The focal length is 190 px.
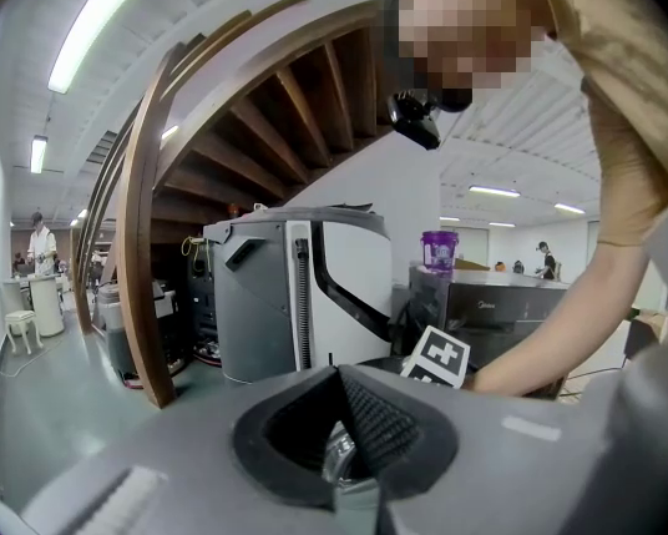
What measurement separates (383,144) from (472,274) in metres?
1.645

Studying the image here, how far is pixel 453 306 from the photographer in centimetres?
42.1

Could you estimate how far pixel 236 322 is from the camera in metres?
0.577

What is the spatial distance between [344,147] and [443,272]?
1.530 metres

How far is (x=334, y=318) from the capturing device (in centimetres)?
57.2

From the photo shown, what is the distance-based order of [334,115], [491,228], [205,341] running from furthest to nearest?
[491,228] → [205,341] → [334,115]

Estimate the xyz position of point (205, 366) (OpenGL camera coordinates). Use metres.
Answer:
(-1.023, -0.776, -1.196)

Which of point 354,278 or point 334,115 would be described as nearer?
point 354,278

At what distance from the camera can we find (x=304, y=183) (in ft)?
5.879

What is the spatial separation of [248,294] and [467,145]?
3.286 m

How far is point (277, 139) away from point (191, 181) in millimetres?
638

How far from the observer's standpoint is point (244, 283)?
0.566 meters

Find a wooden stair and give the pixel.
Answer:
[145,233]

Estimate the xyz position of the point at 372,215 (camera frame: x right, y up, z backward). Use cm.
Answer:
(13.4, 18.5, -64.4)

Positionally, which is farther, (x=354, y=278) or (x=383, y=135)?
(x=383, y=135)

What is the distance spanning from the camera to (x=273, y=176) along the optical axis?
1.561 metres

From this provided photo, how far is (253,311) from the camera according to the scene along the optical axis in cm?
56.9

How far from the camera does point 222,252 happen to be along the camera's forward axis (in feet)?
1.861
